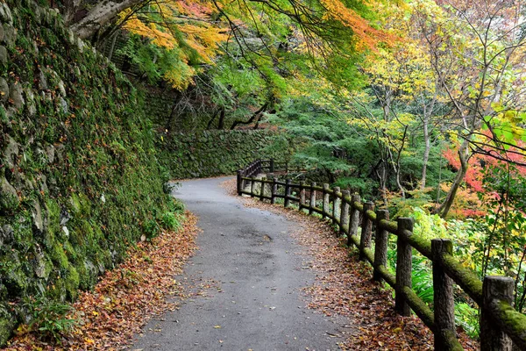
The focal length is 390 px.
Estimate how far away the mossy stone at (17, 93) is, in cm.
447.3
